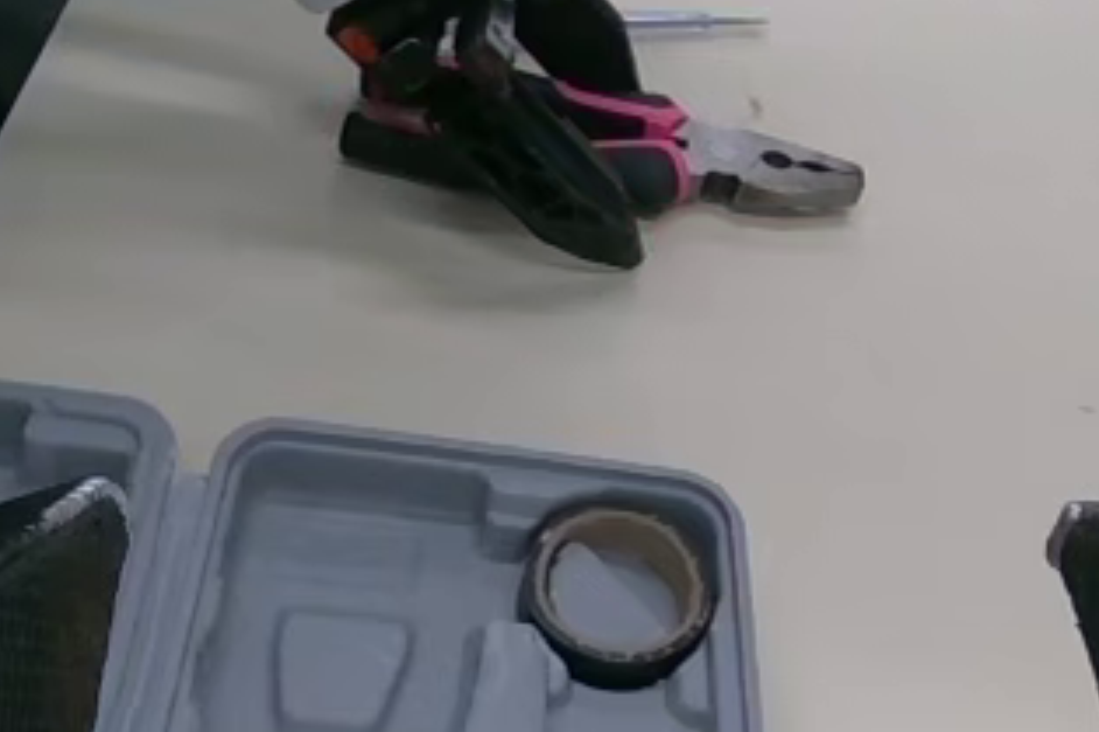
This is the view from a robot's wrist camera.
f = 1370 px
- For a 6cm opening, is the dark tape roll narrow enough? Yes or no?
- Yes.
